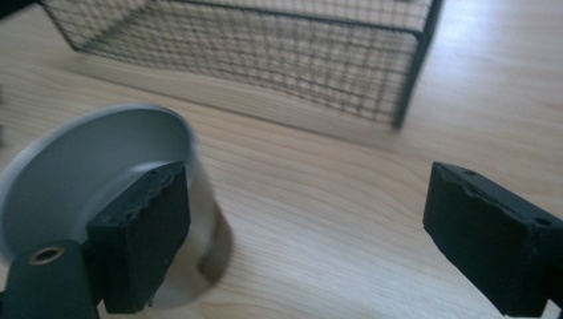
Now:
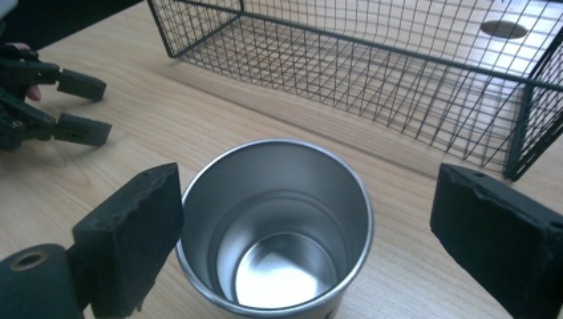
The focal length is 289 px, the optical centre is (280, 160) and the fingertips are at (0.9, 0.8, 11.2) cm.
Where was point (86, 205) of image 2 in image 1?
out of view
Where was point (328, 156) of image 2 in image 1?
[169, 114]
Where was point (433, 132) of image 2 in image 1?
[332, 93]
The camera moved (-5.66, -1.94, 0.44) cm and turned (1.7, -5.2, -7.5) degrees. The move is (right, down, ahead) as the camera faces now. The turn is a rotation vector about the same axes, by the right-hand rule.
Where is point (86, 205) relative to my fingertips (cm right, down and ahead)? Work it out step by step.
Match in image 1: out of view, so can't triangulate
Depth ≈ 22.8 cm
Right of the camera = (x - centre x) · depth / focal length = (86 - 280) · 22.8 / 289 = -15.3 cm
Down from the camera = (y - centre y) · depth / focal length = (205 - 160) · 22.8 / 289 = 3.6 cm
Offset = (right, down, depth) - fingertips = (-15.3, 3.6, 22.8) - (0.9, 0.8, 11.2) = (-16.2, 2.8, 11.6) cm
If I closed now, would that point be between the fingertips? no
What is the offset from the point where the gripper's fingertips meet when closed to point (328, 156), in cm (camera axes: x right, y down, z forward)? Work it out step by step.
Match in image 1: (169, 114)
Lens distortion: small
With the camera's turn undone = (169, 114) rotated by (-1.7, 5.2, 7.5) degrees = (205, 112)
Disparity in x = 205 - 328 = -123 px
Pixels from centre = 205 - 280 = -75 px
Depth = (focal length · move right - pixels from centre · move ahead) / disparity = (289 · (-5.66) - (-75) · 0.44) / (-123) = (-1635.74 - (-33)) / (-123) = -1602.74 / (-123) = 13.0 cm
Right of the camera = (x - centre x) · depth / focal length = (328 - 280) · 13.0 / 289 = 2.2 cm
Down from the camera = (y - centre y) · depth / focal length = (156 - 160) · 13.0 / 289 = -0.2 cm
Offset = (right, down, depth) - fingertips = (2.2, -0.2, 13.0) - (0.9, 0.8, 11.2) = (1.3, -1.0, 1.8) cm
If I closed now, would that point be between the fingertips? no
